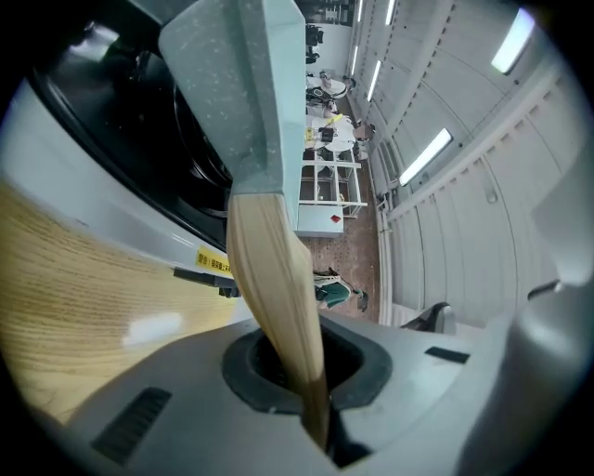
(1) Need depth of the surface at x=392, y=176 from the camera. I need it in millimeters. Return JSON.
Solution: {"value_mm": 2545}
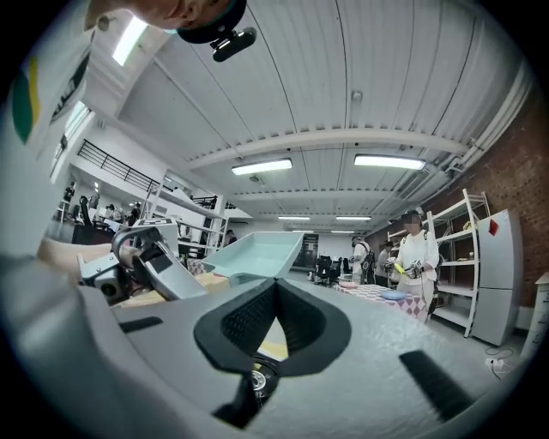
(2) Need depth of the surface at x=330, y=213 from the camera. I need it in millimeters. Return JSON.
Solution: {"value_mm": 5084}
